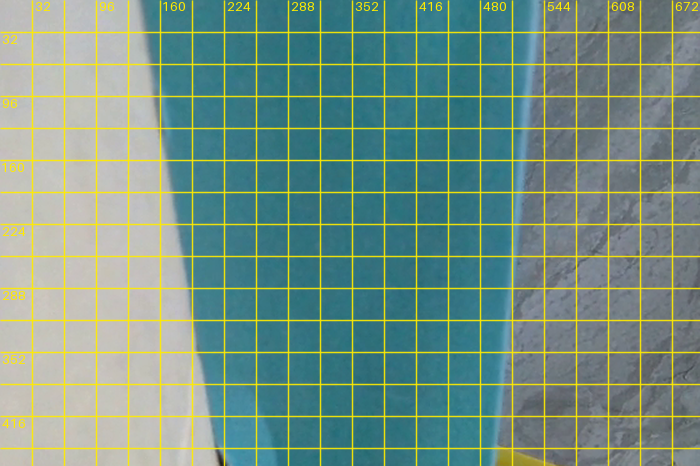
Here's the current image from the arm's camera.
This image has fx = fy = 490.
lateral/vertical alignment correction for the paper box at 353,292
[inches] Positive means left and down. [+0.1, -1.9]
